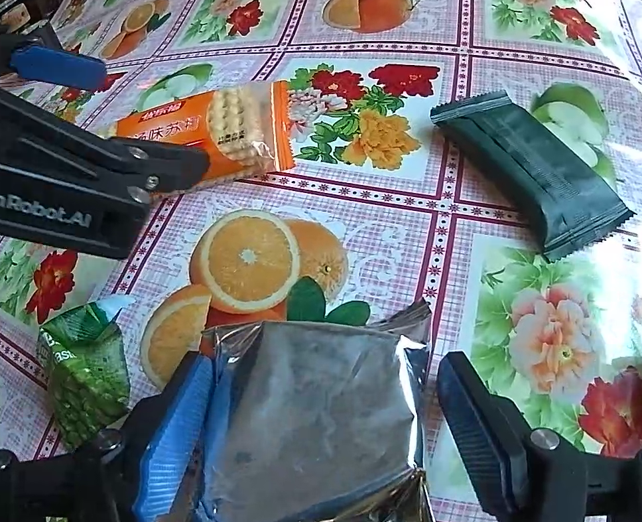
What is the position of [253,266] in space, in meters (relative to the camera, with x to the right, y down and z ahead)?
(-0.026, 0.002, 0.157)

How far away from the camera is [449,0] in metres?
0.224

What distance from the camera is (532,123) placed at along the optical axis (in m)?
0.167

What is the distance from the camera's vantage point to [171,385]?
95mm

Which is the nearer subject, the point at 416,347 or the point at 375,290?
the point at 416,347

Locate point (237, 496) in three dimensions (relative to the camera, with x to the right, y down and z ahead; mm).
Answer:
(-21, 58, 87)

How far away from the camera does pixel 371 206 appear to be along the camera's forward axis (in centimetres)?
16.6

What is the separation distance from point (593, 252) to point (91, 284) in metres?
0.213

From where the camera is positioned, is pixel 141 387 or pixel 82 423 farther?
pixel 141 387

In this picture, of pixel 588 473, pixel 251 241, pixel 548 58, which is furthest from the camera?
pixel 548 58

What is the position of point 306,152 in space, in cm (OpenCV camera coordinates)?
(-0.7, -5.1, 18.8)

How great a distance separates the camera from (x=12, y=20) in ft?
0.934

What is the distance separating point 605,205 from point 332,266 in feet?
0.384

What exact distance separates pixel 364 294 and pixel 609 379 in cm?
9.3

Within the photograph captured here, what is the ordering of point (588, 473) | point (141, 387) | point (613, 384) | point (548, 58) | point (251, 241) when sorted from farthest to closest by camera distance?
1. point (548, 58)
2. point (251, 241)
3. point (141, 387)
4. point (613, 384)
5. point (588, 473)

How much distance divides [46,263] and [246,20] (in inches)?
8.97

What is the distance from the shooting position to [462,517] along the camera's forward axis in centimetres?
9.6

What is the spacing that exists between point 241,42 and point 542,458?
0.978 feet

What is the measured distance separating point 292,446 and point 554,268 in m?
0.111

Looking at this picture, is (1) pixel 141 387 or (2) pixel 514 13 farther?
(2) pixel 514 13

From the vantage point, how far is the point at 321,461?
0.091 metres

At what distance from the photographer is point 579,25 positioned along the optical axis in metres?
0.195

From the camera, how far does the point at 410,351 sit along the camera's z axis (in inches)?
4.27
